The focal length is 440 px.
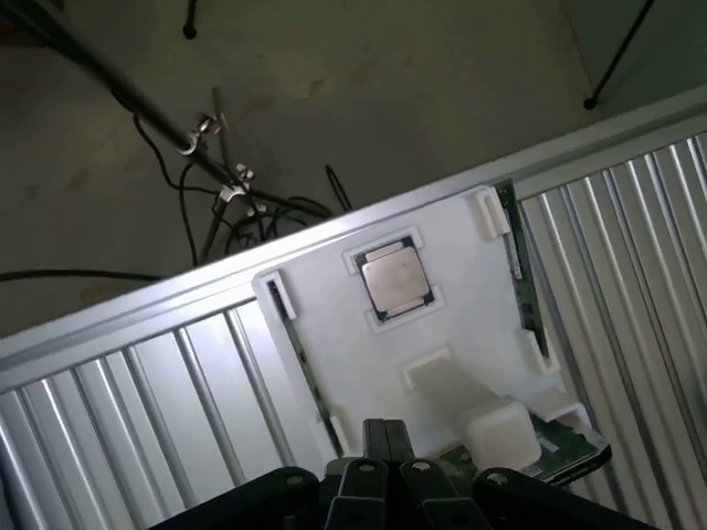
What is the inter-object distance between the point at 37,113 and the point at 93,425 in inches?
46.46

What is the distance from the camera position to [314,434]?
1.082 ft

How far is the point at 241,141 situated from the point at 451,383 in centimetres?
107.2

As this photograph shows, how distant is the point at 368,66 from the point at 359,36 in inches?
3.52

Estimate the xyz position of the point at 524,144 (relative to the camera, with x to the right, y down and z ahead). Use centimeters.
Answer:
(49.2, -36.2, 124.2)

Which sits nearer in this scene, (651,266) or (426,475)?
(426,475)

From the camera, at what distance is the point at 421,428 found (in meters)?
0.332

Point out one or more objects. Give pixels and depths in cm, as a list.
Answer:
- processor chip (391,275): 31.7 cm
- ram (517,266): 32.4 cm
- white holder (464,275): 33.5 cm

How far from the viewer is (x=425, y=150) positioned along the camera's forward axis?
121.8 centimetres

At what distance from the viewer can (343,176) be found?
1.200m

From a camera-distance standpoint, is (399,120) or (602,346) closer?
(602,346)

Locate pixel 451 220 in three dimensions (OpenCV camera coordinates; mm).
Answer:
(76, -38, 334)

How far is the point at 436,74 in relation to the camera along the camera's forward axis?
122.9 centimetres

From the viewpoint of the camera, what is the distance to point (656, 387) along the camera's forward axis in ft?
1.182

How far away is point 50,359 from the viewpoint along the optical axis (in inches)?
12.44

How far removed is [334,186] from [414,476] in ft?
3.693

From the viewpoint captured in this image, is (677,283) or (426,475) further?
(677,283)

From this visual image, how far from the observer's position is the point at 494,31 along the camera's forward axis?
124.6 cm
